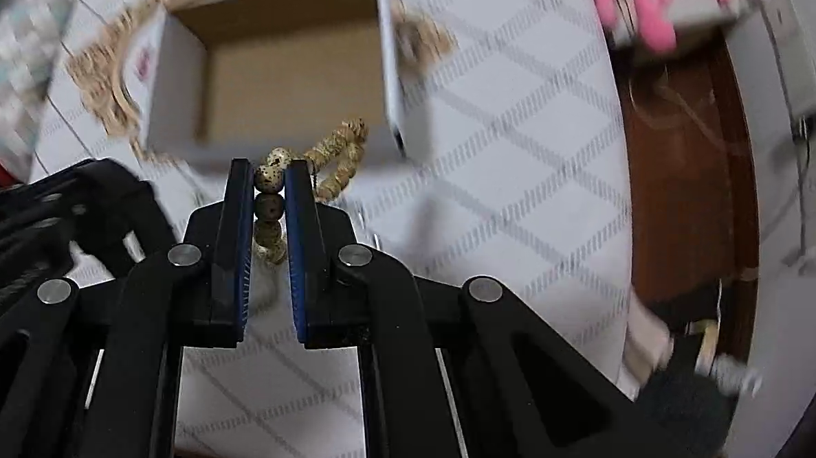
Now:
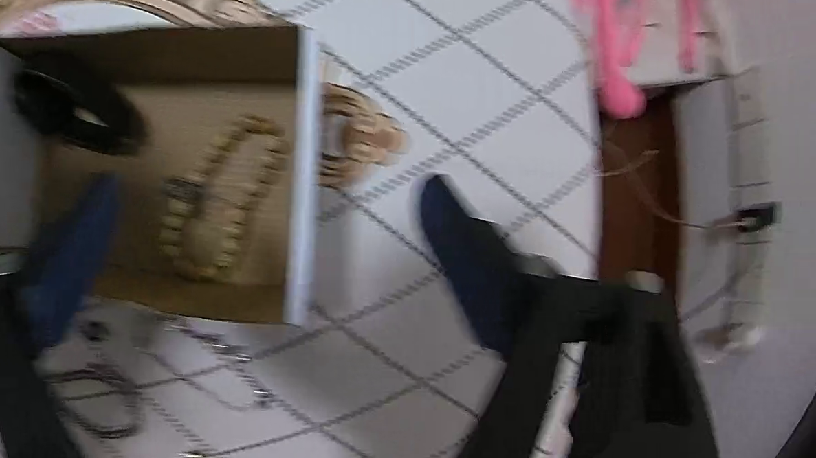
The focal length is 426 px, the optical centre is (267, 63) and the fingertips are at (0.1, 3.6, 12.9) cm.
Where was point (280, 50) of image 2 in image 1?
out of view
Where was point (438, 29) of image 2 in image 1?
out of view
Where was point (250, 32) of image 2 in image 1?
out of view
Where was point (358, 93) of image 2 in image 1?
[420, 19]
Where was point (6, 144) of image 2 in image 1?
[176, 89]
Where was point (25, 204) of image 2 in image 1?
[189, 129]
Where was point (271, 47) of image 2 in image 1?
out of view
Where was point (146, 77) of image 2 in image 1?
[271, 29]
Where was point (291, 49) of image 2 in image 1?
out of view
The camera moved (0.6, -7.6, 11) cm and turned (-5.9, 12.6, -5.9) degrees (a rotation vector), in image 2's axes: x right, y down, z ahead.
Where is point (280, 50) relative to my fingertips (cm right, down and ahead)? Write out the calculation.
Match in image 1: out of view, so can't triangulate
Depth by eye ≈ 19.5 cm
Right of the camera = (x - centre x) · depth / focal length = (280 - 267) · 19.5 / 426 = 0.6 cm
Down from the camera = (y - centre y) · depth / focal length = (50 - 63) · 19.5 / 426 = -0.6 cm
Offset = (right, down, depth) - fingertips = (0.6, -0.6, 19.5) - (0.1, 3.6, 12.9) = (0.5, -4.2, 6.6) cm
Would closing now pinch that exact spot? no
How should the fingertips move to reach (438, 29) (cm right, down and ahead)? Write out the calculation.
Match in image 1: out of view, so can't triangulate
Depth by eye ≈ 23.7 cm
Right of the camera ≈ 10.1 cm
Down from the camera ≈ -2.0 cm
Offset = (right, down, depth) - fingertips = (10.1, -2.0, 23.7) - (0.1, 3.6, 12.9) = (10.0, -5.6, 10.8) cm
Would closing now pinch that exact spot? no
